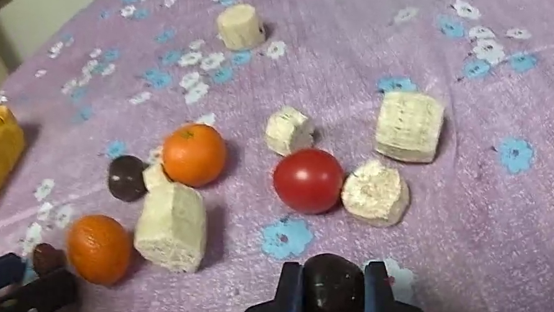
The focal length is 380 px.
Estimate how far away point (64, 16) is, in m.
1.296
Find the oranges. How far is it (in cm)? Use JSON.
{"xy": [99, 249], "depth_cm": 15.0}
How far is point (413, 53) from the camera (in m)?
0.237
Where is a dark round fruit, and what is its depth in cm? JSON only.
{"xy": [333, 294], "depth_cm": 11.3}
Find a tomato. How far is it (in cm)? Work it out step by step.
Position in the image: (307, 181)
Edge pixels: (271, 181), (344, 181)
Size in pixels = 344 − 271 = 73 px
Real size ≈ 3.3 cm
Distance = focal length × real size / size in pixels = 380 × 3.3 / 73 = 17.2 cm
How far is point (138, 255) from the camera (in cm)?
17.5
